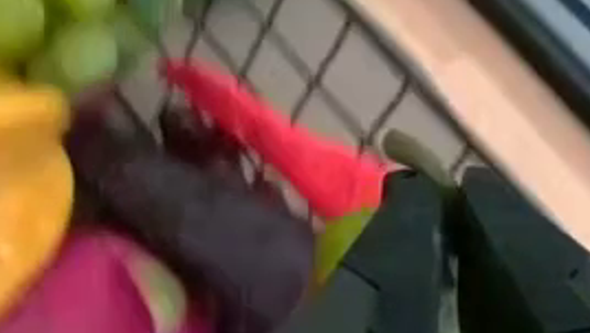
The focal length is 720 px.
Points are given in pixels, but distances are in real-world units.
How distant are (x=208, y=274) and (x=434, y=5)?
0.947 feet

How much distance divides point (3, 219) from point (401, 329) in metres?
0.154

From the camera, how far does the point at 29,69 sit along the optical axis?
200 millimetres

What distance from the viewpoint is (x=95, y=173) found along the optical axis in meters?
0.229

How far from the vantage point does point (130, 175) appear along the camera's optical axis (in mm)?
228

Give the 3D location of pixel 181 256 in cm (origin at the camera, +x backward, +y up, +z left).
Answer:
(-22.1, -2.7, 3.3)

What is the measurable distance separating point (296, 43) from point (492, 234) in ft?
1.044

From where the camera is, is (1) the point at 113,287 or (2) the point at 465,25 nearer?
(1) the point at 113,287

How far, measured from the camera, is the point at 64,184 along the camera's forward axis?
0.690ft

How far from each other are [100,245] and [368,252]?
0.145 metres

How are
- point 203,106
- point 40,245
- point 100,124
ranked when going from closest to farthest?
point 40,245, point 100,124, point 203,106

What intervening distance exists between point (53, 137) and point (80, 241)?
3.1 centimetres

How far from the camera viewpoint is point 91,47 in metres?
0.199

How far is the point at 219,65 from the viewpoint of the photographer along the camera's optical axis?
0.370m

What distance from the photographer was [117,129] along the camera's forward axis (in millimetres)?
238

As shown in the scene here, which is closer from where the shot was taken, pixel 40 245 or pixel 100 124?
pixel 40 245

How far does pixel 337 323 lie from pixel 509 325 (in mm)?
18

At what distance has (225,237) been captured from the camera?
220 mm

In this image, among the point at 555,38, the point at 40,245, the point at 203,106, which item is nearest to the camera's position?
the point at 40,245

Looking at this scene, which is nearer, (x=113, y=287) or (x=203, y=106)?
(x=113, y=287)

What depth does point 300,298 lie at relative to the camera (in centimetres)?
21.6

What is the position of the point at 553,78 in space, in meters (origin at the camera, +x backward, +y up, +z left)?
(-0.422, 0.054, -0.159)

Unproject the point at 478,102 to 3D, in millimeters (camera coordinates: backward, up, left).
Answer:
(-411, 38, -109)
